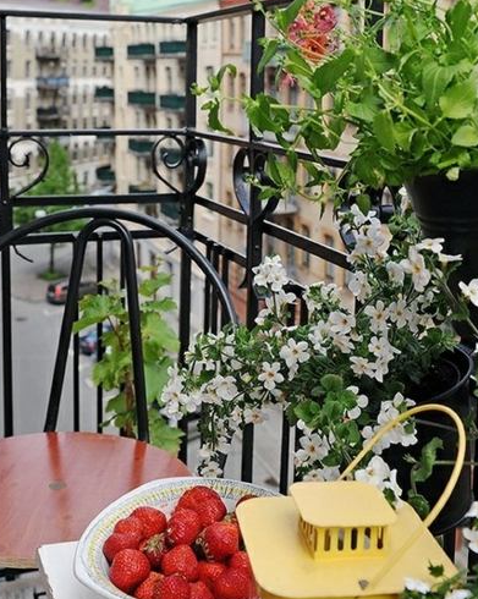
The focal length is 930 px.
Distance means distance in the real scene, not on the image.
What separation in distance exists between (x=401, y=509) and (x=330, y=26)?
440 mm

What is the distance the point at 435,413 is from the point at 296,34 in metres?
0.37

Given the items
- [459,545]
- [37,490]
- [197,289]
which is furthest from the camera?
[197,289]

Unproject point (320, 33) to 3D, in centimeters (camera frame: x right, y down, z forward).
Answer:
(7, -24, 84)

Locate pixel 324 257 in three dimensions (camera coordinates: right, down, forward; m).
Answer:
(0.12, -0.06, 1.34)

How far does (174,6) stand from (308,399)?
2600 centimetres

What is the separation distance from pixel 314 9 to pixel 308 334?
0.31 m

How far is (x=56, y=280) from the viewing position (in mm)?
22283

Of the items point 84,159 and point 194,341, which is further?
point 84,159

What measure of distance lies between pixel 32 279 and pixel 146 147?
6.43 m

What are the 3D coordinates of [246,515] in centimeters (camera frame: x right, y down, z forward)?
(1, 16, 69)

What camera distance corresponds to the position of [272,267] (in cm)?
96

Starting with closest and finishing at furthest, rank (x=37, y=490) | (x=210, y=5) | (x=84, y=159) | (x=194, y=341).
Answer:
(x=194, y=341)
(x=37, y=490)
(x=210, y=5)
(x=84, y=159)

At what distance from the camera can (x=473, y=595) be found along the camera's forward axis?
520mm

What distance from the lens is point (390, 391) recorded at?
2.80ft

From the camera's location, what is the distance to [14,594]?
6.32ft

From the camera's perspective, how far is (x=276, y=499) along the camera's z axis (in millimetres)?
709

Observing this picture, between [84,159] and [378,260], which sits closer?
[378,260]

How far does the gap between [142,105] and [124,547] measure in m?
23.9

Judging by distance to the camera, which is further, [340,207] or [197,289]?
[197,289]

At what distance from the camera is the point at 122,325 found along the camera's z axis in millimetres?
2055

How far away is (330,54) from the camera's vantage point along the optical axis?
800 millimetres

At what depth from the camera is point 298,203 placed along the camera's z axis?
7.83 feet
